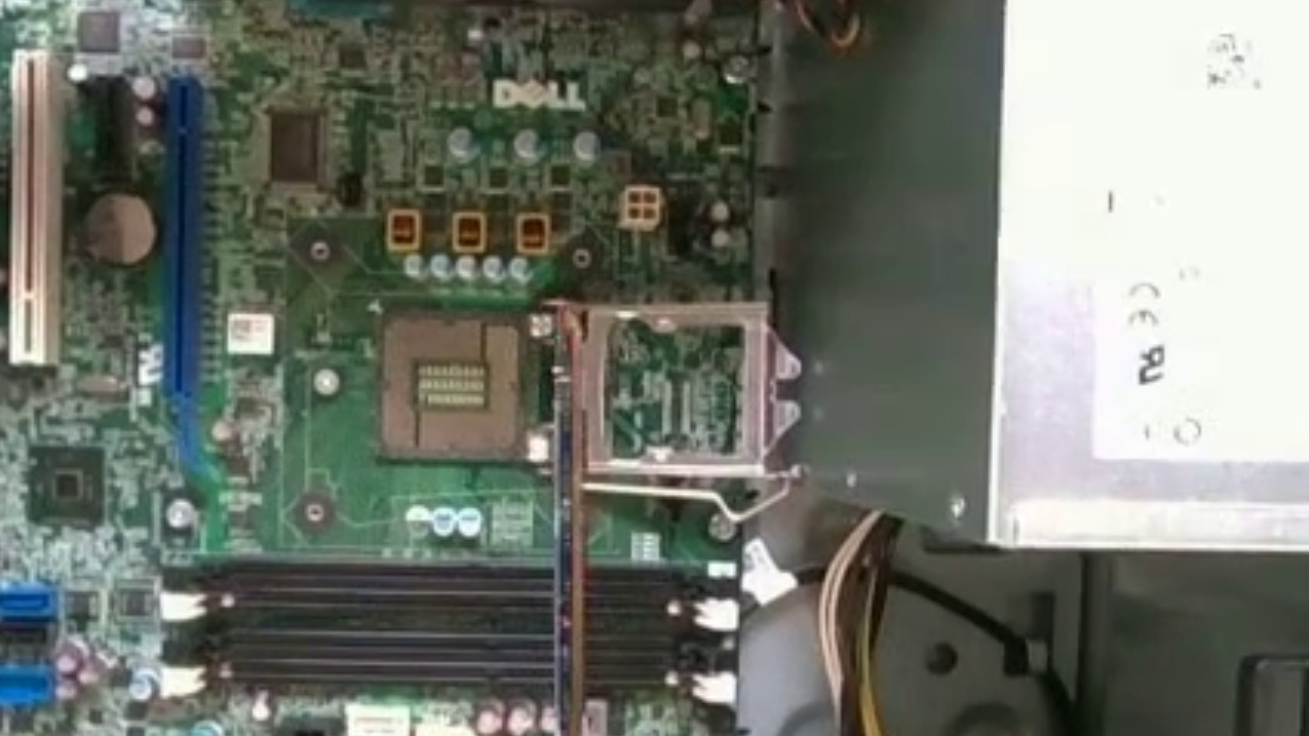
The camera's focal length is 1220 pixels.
(1) If the gripper fingers can only open to 8 cm, is the square processor socket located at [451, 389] too wide to fit between them? (yes/no)
Solution: No.
(2) Which is it in the photo: is the square processor socket to the left or to the right of the motherboard located at [251, 235]?
Solution: right
(3) In the image, should the square processor socket move up or down to reach the motherboard located at [251, 235]?
Solution: up
